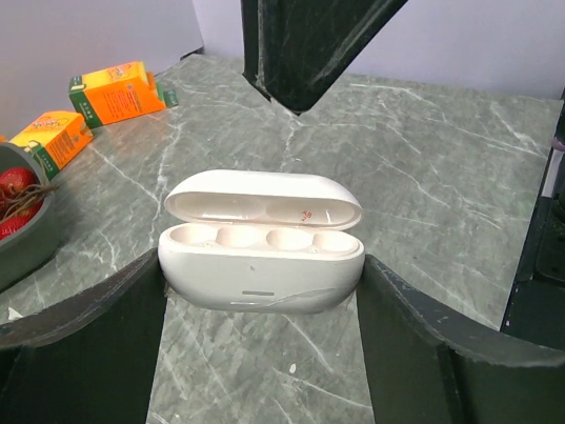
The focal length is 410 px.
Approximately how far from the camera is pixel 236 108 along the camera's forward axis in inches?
26.77

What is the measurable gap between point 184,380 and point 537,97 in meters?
0.633

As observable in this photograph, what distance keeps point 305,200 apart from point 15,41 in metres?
0.712

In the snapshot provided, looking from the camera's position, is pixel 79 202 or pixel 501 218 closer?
pixel 501 218

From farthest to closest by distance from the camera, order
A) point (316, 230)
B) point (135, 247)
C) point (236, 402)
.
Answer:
1. point (135, 247)
2. point (236, 402)
3. point (316, 230)

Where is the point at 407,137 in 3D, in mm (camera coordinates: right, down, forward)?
(168, -100, 553)

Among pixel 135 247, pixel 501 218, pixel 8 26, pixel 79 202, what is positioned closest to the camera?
pixel 501 218

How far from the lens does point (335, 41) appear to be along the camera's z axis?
9.9cm

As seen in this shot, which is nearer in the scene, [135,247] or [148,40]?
[135,247]

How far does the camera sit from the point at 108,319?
9.2 cm

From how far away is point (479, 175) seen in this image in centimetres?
47.7

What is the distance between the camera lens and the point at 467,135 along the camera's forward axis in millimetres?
538

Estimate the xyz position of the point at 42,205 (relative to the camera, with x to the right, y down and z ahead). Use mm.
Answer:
(-270, -7, 460)

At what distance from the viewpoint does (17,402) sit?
0.202ft

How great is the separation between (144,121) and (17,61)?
21.6cm

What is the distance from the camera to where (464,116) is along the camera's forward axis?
1.875ft

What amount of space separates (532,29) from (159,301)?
2.144ft

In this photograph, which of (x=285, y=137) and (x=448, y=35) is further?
(x=448, y=35)

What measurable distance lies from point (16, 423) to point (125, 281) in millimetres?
49

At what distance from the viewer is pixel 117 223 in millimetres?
501

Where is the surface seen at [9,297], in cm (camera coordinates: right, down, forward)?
(-29.1, 9.1, 43.4)

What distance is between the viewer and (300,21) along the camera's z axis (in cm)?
9.7

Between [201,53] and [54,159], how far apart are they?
482 millimetres
